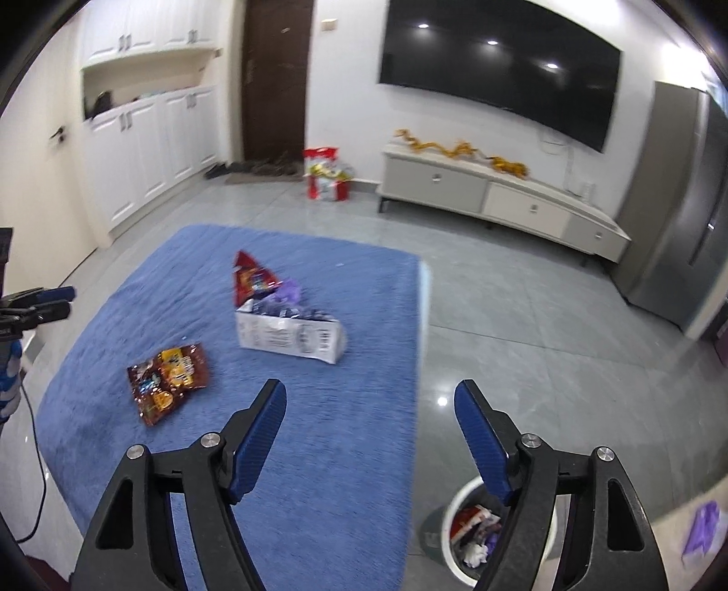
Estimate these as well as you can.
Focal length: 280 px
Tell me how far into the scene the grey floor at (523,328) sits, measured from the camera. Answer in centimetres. About 109.1 centimeters.
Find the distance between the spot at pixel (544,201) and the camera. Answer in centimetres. It's 138.4 centimeters away.
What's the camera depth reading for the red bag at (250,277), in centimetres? About 37.5 centimeters.
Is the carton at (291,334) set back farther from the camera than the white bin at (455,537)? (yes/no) No
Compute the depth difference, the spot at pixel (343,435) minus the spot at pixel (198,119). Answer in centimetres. My estimate is -143.2 centimeters.
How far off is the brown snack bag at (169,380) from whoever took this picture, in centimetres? I'd say 27.5 centimeters.
